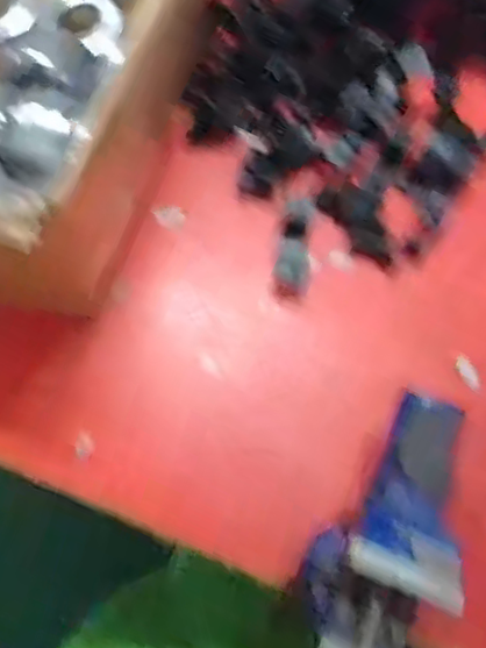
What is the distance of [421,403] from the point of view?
17.04 inches

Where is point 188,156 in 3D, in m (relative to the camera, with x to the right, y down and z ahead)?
(-0.039, -0.120, 0.529)

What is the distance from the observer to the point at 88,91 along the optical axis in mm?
520

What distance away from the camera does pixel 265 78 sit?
531 mm

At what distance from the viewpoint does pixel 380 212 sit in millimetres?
525

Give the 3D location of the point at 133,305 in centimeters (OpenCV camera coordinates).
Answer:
(-7.5, -1.3, 51.0)

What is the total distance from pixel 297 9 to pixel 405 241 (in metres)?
0.187

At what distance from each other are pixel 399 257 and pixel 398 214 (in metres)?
0.030

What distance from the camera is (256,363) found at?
504 millimetres

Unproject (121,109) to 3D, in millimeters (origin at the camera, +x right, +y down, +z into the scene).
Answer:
(-86, -153, 519)

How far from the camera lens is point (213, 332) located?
1.670 feet

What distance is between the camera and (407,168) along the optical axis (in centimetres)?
52.7

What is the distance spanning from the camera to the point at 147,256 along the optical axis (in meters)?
0.516

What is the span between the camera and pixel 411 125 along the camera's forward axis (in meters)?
0.528

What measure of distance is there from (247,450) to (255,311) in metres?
0.091

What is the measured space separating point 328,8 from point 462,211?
17.6 cm

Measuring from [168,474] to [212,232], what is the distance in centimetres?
16.6

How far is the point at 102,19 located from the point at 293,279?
9.10 inches
